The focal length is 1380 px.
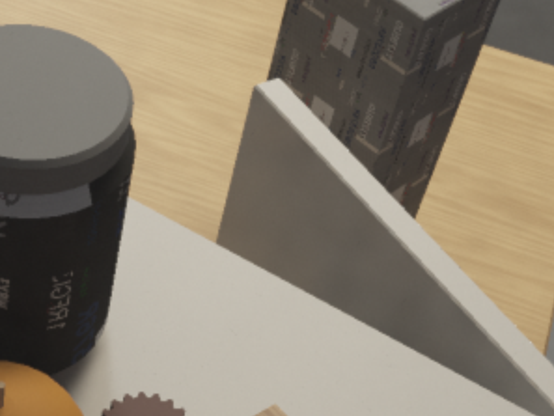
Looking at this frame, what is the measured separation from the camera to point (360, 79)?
68.7 cm

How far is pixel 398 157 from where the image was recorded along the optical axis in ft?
2.375

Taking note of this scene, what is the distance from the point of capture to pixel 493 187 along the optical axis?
2.776 feet

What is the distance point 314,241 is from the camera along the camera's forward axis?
0.622 meters

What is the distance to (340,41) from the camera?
26.97 inches

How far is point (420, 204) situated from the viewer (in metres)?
0.794
